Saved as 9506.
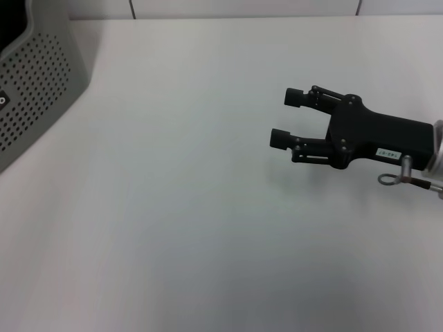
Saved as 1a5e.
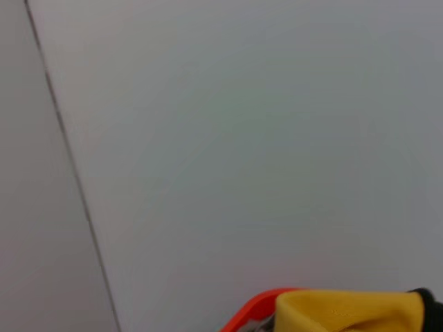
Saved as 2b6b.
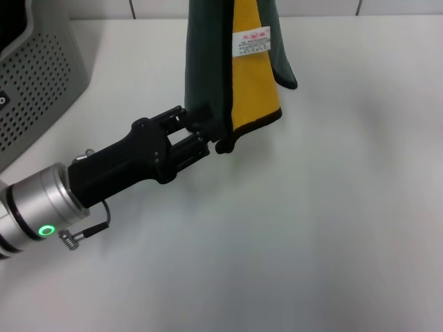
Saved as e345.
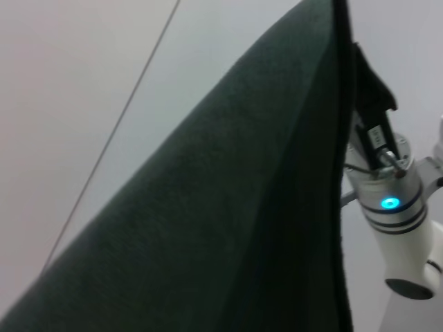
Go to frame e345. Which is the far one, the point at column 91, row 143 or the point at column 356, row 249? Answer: The point at column 356, row 249.
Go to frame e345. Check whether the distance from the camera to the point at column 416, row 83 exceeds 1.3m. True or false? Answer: False.
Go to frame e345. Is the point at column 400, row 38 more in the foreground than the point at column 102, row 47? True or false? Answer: False.
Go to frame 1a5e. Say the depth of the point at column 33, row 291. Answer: 0.40m.
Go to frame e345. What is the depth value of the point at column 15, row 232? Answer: 0.54m.
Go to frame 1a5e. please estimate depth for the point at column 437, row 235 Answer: 0.41m.
